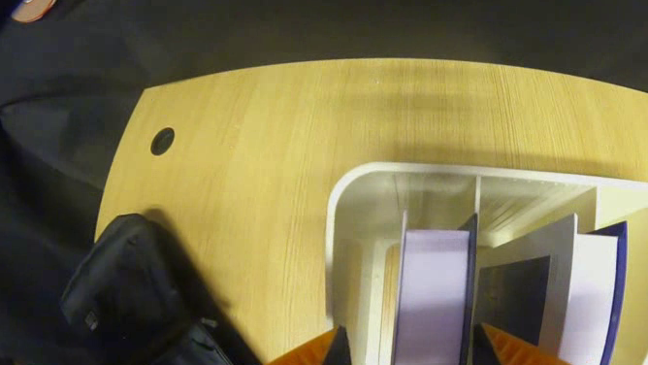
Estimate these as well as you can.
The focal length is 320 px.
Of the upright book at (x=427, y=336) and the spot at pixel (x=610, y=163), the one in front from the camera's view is the upright book at (x=427, y=336).
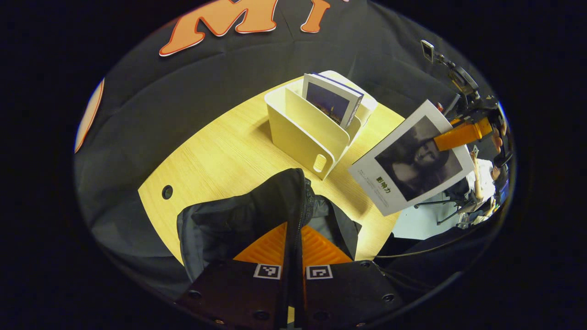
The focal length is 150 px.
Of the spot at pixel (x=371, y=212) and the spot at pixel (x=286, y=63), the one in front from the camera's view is the spot at pixel (x=371, y=212).
